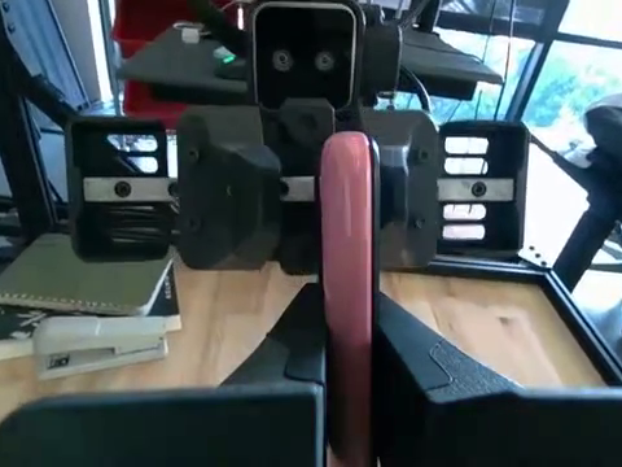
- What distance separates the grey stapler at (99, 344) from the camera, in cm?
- About 41.4 centimetres
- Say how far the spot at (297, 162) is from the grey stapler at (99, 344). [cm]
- About 35.1 centimetres
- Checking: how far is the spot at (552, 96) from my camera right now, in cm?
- About 350.4 centimetres
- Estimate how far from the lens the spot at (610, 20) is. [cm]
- About 310.9 centimetres
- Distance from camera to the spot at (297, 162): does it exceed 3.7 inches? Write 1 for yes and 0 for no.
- 1
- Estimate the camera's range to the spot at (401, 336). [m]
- About 0.076 metres
